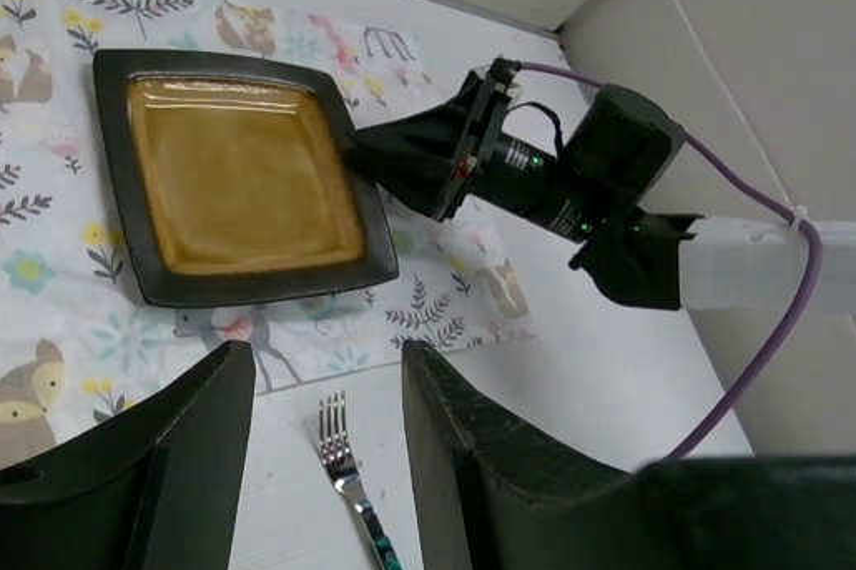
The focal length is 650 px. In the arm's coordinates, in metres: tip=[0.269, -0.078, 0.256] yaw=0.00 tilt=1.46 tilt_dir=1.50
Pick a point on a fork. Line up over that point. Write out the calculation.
Fork: pixel (334, 446)
Spot straight below the gripper: (69, 527)
Offset right in the picture: about 0.158 m
Offset up in the picture: about 0.070 m
Picture right, in the arm's axes = (cos(yaw), sin(yaw)) = (cos(0.00), sin(0.00)) = (1.000, 0.000)
Picture up, in the arm's axes = (-sin(yaw), cos(yaw)) = (0.000, 1.000)
Move = offset right * picture right + offset up * picture up = 0.158 * (1.000, 0.000) + 0.070 * (0.000, 1.000) = (0.158, 0.070) m
Target = tip + move = (0.269, -0.078) + (0.158, 0.070) = (0.427, -0.008) m
Distance to move = sqrt(0.158^2 + 0.070^2) = 0.173 m
Lined up to begin with (within 0.02 m)? 0.173 >= 0.02, so no
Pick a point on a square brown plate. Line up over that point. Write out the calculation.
Square brown plate: pixel (241, 203)
Spot straight below the gripper: (69, 527)
Offset right in the picture: about 0.070 m
Offset up in the picture: about 0.231 m
Picture right, in the arm's axes = (cos(yaw), sin(yaw)) = (cos(0.00), sin(0.00)) = (1.000, 0.000)
Picture up, in the arm's axes = (-sin(yaw), cos(yaw)) = (0.000, 1.000)
Move = offset right * picture right + offset up * picture up = 0.070 * (1.000, 0.000) + 0.231 * (0.000, 1.000) = (0.070, 0.231) m
Target = tip + move = (0.269, -0.078) + (0.070, 0.231) = (0.339, 0.153) m
Distance to move = sqrt(0.070^2 + 0.231^2) = 0.241 m
Lined up to begin with (within 0.02 m)? 0.241 >= 0.02, so no
